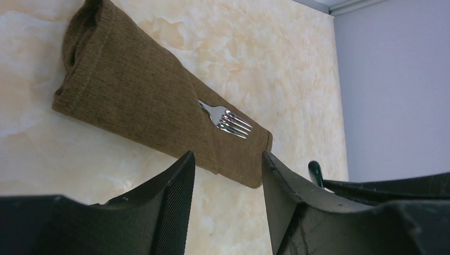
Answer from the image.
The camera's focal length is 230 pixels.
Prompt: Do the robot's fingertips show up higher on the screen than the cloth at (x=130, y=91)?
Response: no

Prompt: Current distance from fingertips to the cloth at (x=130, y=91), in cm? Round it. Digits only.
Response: 9

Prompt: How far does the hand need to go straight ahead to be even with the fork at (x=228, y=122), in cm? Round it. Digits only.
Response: 9

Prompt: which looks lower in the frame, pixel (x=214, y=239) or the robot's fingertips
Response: pixel (x=214, y=239)

